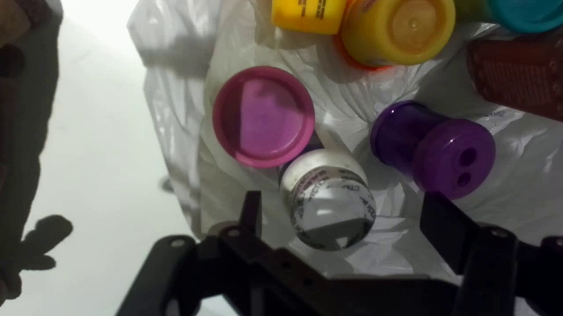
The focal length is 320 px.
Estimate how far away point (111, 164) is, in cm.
22.0
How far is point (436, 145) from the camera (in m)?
0.170
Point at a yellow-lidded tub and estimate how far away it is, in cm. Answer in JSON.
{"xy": [305, 16], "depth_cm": 16.1}
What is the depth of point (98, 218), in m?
0.234
